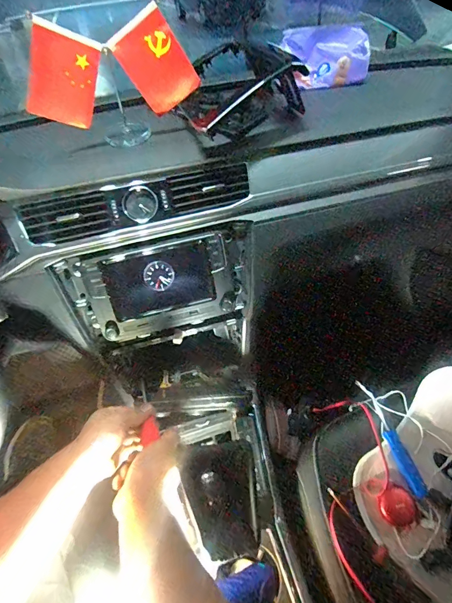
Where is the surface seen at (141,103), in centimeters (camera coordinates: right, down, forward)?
(-12.0, -28.1, 51.3)

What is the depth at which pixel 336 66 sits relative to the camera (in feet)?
2.005

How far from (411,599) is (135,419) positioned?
440mm

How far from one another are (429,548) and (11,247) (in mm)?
724

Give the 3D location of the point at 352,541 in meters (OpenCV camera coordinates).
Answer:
(0.180, 0.343, 0.517)

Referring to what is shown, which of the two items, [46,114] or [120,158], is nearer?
[46,114]

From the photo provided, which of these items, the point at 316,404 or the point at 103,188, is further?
the point at 316,404

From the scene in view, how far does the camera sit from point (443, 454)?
22.44 inches

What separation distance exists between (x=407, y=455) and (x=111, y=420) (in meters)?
0.458

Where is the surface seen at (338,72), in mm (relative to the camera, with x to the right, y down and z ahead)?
(190, -387, 613)

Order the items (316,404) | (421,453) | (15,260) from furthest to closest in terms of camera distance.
(316,404), (421,453), (15,260)

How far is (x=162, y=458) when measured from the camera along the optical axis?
469 mm

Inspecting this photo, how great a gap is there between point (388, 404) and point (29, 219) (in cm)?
64.3

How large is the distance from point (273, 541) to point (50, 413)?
671 millimetres

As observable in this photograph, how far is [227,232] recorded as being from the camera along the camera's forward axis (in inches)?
21.16

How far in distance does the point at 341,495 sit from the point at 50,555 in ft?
1.317

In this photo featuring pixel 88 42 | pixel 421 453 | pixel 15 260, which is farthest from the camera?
pixel 421 453

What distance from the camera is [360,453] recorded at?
1.914 ft

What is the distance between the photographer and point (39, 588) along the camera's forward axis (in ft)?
1.330

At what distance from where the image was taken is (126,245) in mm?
522

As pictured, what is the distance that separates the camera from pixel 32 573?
1.204ft

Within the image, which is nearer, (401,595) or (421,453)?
(401,595)

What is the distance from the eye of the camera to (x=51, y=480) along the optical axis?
1.406 ft
